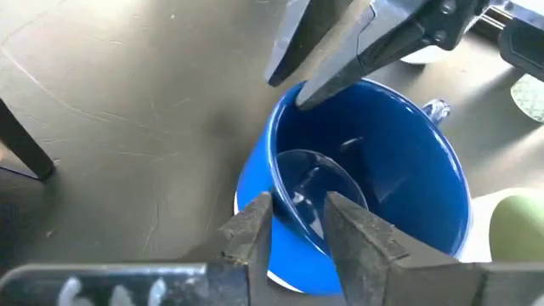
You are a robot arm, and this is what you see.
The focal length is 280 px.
Checking the bright blue coffee mug @ [373, 170] against the point at [471, 59], the one with less depth is the bright blue coffee mug @ [373, 170].
Comparing how far the point at [235, 172] and the point at [287, 269] are from the camera, the farther is the point at [235, 172].
When the point at [163, 91] and the point at [423, 51] are compared by camera distance, the farther is the point at [423, 51].
When the point at [420, 204] and the point at [201, 64] are compared by distance to the camera, the closer is the point at [420, 204].
The direct distance between the bright blue coffee mug @ [373, 170] and the point at [471, 59] works out to 12 inches.
The estimated distance from the point at [420, 204] to the point at [163, 91] is 7 inches.
